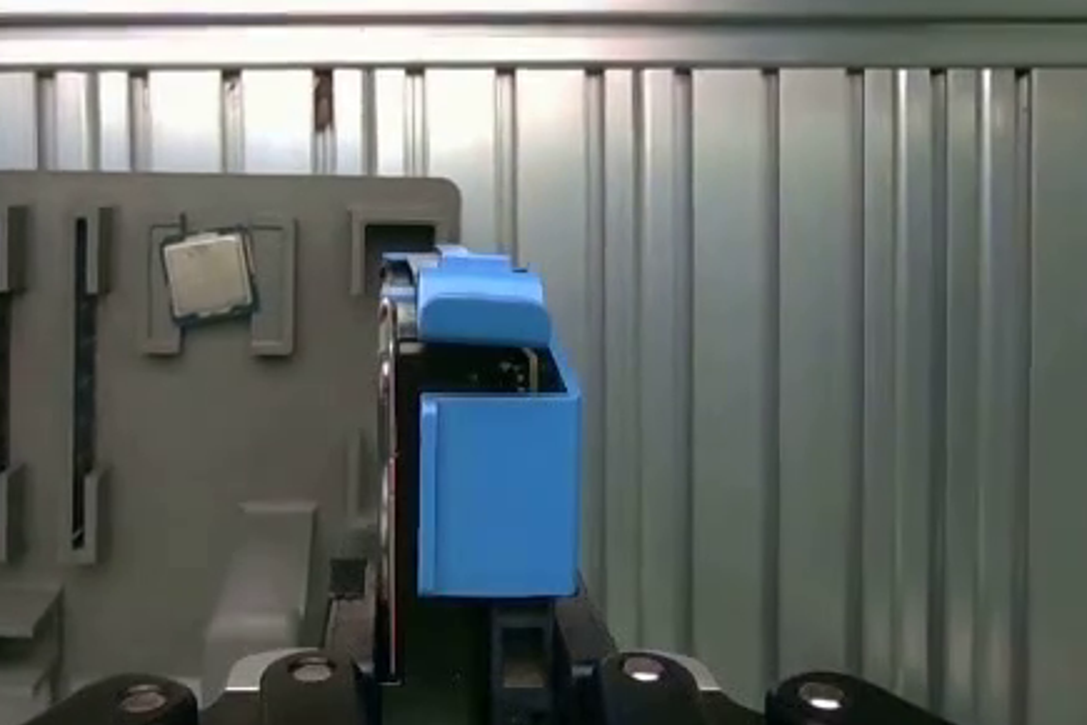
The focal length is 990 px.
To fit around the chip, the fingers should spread 0.036 m.
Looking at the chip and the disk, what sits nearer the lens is the disk.
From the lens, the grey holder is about 0.425 m away.
